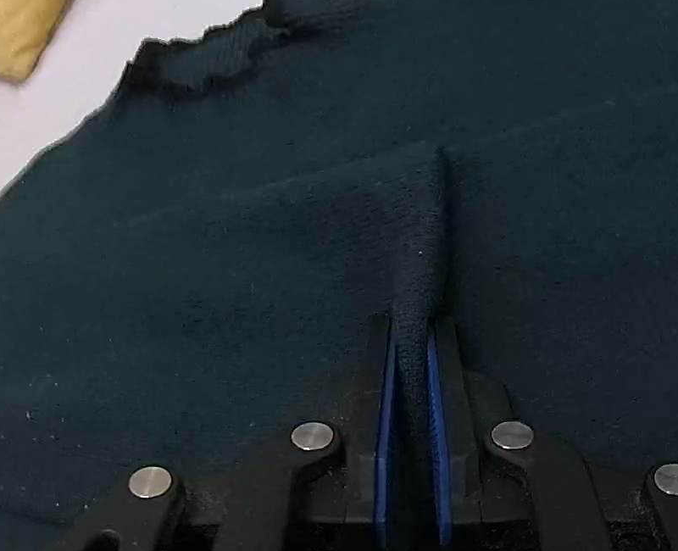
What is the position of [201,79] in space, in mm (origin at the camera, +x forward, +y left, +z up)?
(224, 66, 88)

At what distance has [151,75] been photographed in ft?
0.797

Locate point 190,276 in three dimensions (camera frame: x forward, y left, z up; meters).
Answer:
(0.174, 0.051, -0.001)

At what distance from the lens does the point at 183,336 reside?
6.49 inches

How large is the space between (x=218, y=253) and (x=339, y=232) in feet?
0.152

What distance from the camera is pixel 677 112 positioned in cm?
11.1

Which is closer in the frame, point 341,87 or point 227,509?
point 227,509

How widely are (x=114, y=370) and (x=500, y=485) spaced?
142 millimetres

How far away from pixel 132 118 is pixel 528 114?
198 millimetres

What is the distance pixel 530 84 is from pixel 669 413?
0.105 metres

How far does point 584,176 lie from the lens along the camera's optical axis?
0.120 meters

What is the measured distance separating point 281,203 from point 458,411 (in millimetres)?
98

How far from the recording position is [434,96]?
0.161 metres

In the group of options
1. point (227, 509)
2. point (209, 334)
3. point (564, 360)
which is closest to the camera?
point (227, 509)

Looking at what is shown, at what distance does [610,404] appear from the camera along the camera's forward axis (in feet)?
0.323

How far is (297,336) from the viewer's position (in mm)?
146

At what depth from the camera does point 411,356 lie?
117 millimetres

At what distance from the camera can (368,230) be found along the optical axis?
146 mm

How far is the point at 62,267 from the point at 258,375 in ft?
0.431

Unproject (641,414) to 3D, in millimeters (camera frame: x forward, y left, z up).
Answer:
(94, -62, -32)

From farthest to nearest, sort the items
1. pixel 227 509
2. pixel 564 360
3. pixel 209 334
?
pixel 209 334, pixel 564 360, pixel 227 509

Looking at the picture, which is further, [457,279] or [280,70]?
[280,70]
